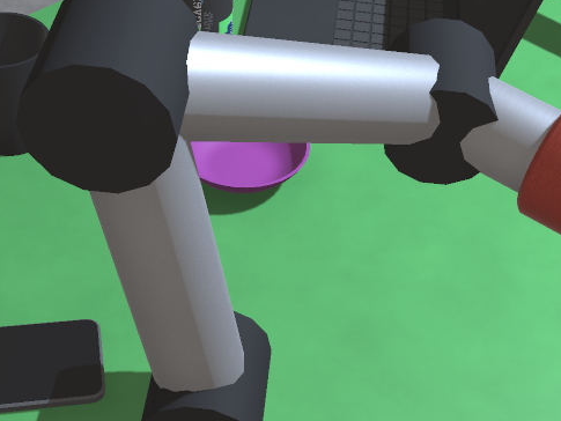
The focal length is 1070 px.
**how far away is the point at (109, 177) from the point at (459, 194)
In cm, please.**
53.9 cm.

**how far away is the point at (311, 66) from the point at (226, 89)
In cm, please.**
5.9 cm.

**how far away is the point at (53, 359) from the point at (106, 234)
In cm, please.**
28.8 cm.

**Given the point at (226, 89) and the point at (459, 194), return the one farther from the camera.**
The point at (459, 194).

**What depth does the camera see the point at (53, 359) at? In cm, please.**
77.2 cm.

